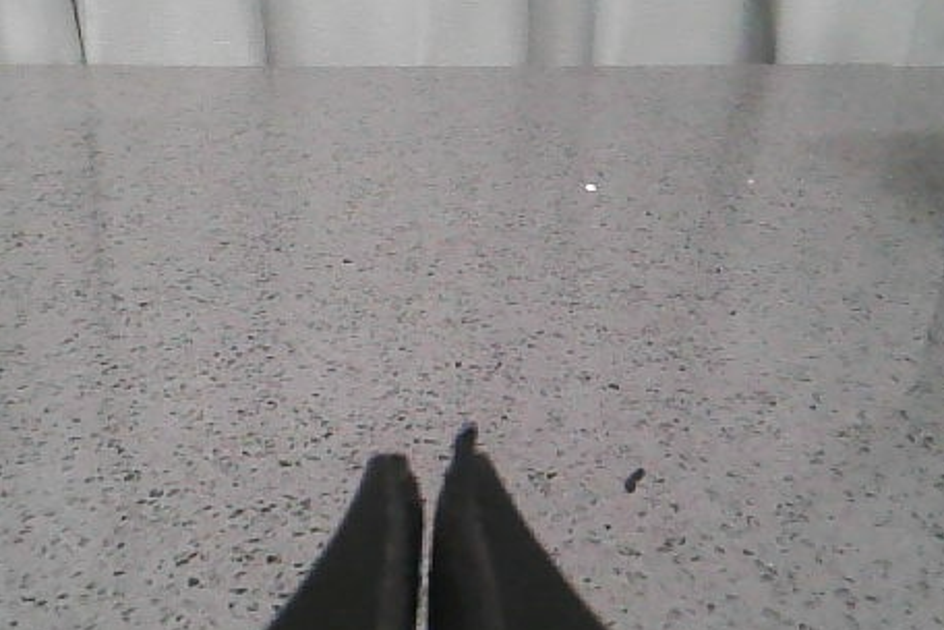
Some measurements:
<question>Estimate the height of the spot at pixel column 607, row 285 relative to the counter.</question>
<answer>It's 0.0 centimeters up.</answer>
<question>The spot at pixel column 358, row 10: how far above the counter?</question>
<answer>It's 2.9 centimeters up.</answer>
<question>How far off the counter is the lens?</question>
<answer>It's 16.2 centimeters up.</answer>
